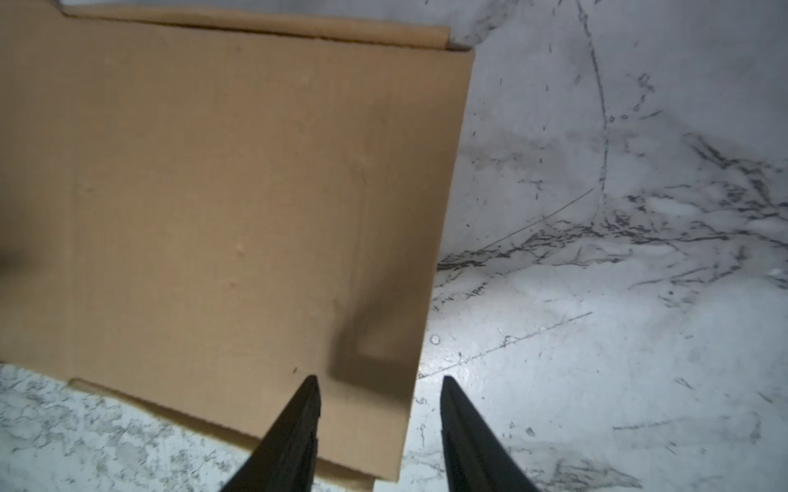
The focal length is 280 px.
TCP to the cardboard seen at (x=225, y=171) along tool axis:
1.5in.
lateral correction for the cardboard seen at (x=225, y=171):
Left: 2.3in.
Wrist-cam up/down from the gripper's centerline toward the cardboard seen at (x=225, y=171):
Up.
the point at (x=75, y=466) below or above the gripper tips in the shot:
Below.
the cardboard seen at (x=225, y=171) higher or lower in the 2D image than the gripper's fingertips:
Higher.
